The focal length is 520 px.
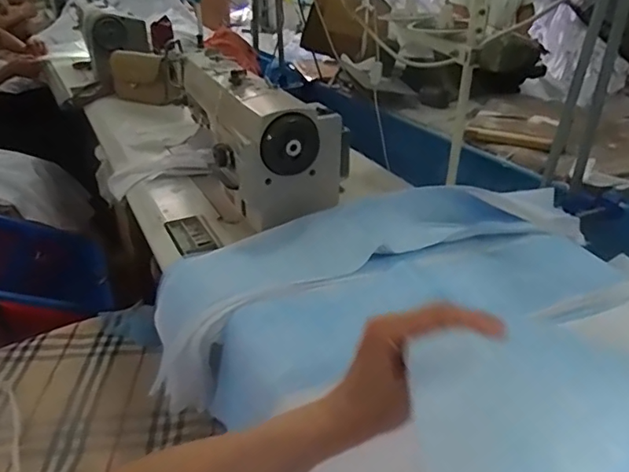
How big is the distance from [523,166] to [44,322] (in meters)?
1.21

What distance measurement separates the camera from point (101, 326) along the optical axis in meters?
1.14

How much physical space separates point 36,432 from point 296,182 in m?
0.65

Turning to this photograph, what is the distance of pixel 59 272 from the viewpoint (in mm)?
1596

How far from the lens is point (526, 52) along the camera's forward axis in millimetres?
1528

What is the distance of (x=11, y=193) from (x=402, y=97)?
125.2cm

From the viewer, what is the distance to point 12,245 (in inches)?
60.06

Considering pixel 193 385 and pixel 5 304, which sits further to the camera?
pixel 5 304

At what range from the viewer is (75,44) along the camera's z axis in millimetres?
2011

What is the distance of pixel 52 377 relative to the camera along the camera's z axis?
3.439 ft

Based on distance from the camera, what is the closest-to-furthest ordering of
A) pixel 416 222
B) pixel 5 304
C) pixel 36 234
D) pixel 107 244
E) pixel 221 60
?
pixel 416 222 → pixel 221 60 → pixel 5 304 → pixel 36 234 → pixel 107 244

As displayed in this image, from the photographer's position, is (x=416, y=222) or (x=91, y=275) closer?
(x=416, y=222)

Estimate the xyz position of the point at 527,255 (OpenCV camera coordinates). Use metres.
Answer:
(0.326, 0.029, 0.802)

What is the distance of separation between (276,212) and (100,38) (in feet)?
3.63

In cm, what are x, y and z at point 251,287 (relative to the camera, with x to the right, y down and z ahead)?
(-8.6, 7.1, 72.0)

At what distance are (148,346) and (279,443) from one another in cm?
81.9

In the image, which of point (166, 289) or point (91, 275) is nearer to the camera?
point (166, 289)

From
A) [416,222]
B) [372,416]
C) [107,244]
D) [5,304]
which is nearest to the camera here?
[372,416]

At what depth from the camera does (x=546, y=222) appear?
0.90 metres

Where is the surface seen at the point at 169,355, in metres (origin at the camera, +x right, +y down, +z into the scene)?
(-0.197, 0.162, 0.712)

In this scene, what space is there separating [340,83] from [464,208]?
1021mm

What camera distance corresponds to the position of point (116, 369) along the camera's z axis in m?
1.06

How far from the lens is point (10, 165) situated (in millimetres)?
1657
